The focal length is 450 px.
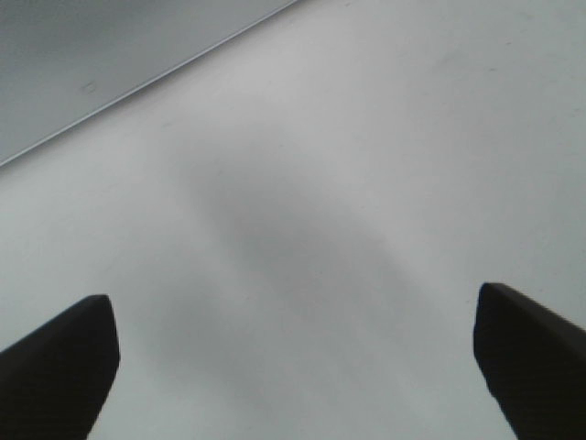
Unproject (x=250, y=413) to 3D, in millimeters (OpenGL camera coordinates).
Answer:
(-23, -118, -252)

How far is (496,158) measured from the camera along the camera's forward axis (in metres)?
0.31

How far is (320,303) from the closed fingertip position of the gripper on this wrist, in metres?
0.16

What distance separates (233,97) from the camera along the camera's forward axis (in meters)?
0.31

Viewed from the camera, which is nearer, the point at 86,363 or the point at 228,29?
the point at 86,363

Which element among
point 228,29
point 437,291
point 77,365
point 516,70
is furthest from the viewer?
point 516,70

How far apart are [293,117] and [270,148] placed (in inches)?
1.10

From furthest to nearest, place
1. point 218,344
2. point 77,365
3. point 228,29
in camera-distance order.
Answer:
point 228,29 > point 218,344 > point 77,365

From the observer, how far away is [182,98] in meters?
0.30

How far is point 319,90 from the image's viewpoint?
31.3 centimetres

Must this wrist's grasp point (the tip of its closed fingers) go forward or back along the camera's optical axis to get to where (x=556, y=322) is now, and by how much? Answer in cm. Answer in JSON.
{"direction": "back", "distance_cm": 2.5}

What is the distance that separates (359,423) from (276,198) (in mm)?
140

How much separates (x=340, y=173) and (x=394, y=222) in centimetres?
4.7

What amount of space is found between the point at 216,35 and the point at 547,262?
0.26 metres

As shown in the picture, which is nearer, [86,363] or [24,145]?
[86,363]

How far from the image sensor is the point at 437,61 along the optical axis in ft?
1.08

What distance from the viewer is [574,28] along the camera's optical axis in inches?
13.72

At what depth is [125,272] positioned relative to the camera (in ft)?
0.88

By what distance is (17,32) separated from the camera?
19.3 cm

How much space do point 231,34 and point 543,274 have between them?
0.851 ft

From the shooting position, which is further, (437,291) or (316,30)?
(316,30)

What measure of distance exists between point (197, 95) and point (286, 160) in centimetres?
7.4

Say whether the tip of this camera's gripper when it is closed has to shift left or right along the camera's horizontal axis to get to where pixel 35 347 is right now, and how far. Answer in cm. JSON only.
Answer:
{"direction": "left", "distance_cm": 5.1}

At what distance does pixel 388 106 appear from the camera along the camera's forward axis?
12.39 inches

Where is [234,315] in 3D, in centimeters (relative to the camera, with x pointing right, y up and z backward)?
(-3.3, -6.8, -26.6)

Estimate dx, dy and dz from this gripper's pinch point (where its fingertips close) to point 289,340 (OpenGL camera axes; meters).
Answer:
(-0.001, -0.051, -0.145)

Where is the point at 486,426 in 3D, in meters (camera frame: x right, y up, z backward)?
(0.113, -0.131, -0.263)
